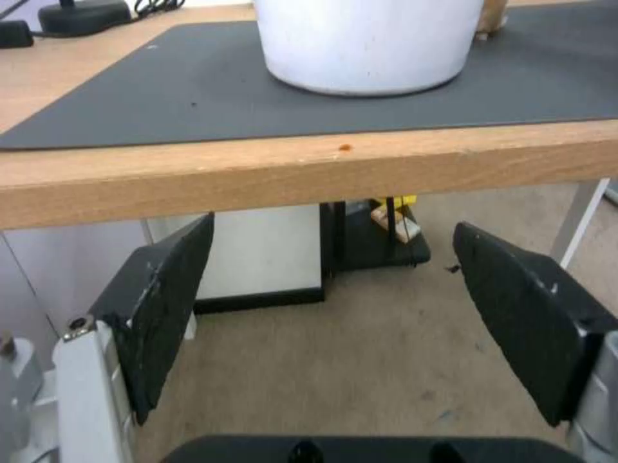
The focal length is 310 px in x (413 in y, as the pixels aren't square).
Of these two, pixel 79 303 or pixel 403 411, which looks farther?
pixel 79 303

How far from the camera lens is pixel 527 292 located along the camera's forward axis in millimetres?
89

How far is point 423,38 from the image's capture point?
0.222 m

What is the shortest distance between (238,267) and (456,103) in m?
0.934

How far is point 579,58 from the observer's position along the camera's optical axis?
0.978 ft

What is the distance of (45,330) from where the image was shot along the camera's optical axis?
987mm

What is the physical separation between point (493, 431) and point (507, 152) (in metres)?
0.842

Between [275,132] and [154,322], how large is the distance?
145 mm

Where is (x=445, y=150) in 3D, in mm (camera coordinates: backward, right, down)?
(-189, 83, -38)

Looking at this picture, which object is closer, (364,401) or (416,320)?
(364,401)

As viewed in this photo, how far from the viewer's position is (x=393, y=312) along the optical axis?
3.567 ft

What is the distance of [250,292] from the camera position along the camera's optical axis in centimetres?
113.0

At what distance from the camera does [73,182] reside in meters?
0.184

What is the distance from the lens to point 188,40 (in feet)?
1.407

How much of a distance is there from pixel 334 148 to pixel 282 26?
8.9 cm

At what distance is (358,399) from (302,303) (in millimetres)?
339

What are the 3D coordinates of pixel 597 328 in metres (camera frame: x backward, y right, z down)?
(-0.074, 0.068, 0.017)

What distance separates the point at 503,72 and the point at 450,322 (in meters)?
0.892

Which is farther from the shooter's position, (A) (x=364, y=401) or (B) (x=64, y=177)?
(A) (x=364, y=401)

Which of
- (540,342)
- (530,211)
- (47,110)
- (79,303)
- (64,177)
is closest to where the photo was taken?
(540,342)

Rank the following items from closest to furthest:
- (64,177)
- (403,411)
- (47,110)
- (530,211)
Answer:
(64,177)
(47,110)
(403,411)
(530,211)

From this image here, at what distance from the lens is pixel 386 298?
1.134 meters

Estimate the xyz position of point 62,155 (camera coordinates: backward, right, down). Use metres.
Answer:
(-0.205, -0.161, -0.039)
